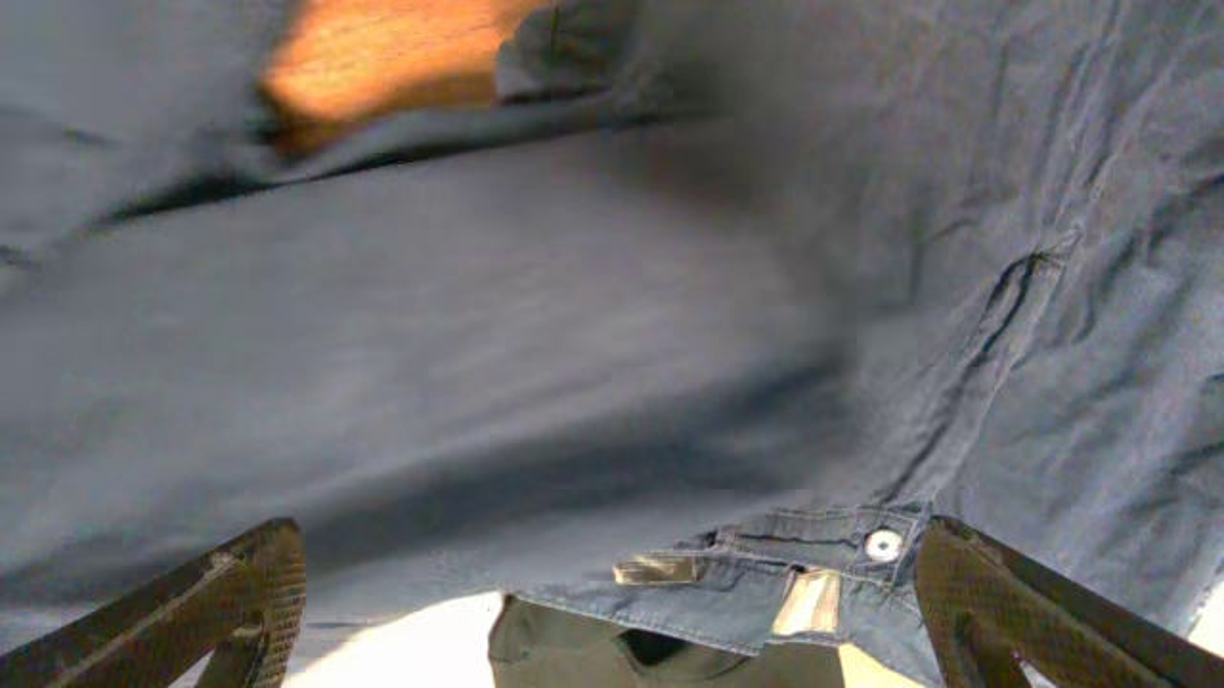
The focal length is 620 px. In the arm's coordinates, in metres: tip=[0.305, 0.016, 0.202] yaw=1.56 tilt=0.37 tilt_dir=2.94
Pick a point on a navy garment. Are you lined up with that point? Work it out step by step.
Navy garment: at (559, 331)
Spot straight below the gripper: (577, 396)
Error right in the picture ≈ -0.008 m
Error up in the picture ≈ 0.028 m
Picture right, in the arm's axes = (cos(yaw), sin(yaw)) = (cos(1.56), sin(1.56)) = (0.011, 1.000)
Picture up, in the arm's axes = (-sin(yaw), cos(yaw)) = (-1.000, 0.011)
Move = error right · picture right + error up · picture up = -0.008 · (0.011, 1.000) + 0.028 · (-1.000, 0.011) = (-0.028, -0.008) m
Goal = tip + move = (0.305, 0.016) + (-0.028, -0.008) = (0.277, 0.008) m
Length of the move = √((-0.028)² + (-0.008)²) = 0.029 m
Lined up (within 0.02 m)? 0.029 ≥ 0.02, so no
